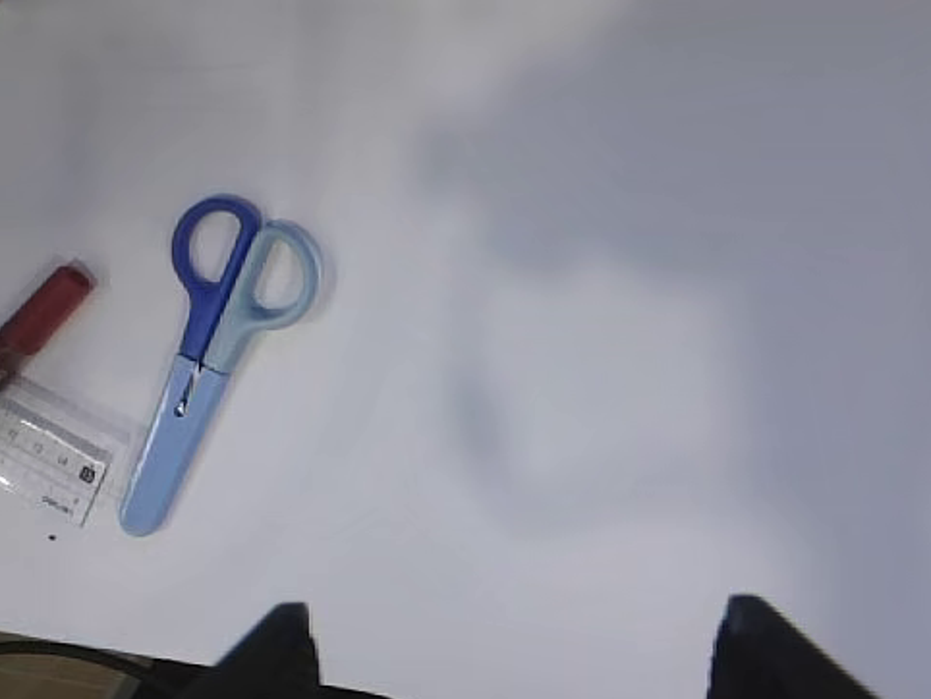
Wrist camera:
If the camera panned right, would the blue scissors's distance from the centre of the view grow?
Yes.
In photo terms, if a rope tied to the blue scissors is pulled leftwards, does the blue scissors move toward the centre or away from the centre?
Away from the centre.
